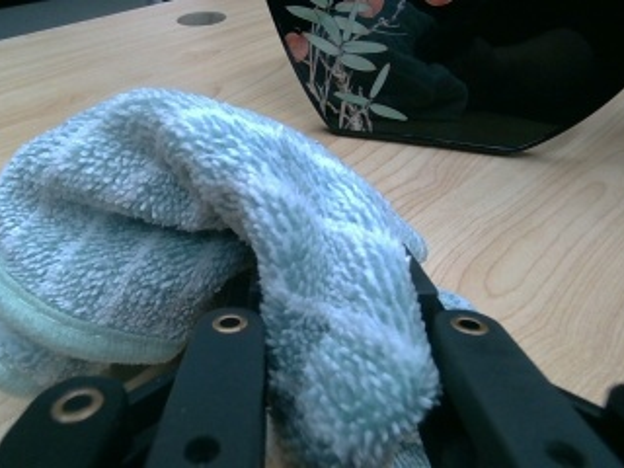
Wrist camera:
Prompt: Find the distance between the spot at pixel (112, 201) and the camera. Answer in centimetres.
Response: Roughly 8.3 cm.

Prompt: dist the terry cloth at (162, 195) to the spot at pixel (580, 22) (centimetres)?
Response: Roughly 19.6 cm.

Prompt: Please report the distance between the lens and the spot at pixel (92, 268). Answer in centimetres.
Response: Roughly 8.6 cm.

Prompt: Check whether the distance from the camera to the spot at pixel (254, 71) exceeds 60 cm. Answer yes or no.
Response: No.

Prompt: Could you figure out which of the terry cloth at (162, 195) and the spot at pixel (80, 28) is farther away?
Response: The spot at pixel (80, 28).

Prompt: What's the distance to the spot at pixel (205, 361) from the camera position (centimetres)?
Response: Roughly 6.3 cm.

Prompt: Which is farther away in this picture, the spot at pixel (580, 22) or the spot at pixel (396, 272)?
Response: The spot at pixel (580, 22).

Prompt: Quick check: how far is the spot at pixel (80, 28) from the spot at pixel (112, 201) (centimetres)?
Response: Roughly 41.0 cm.

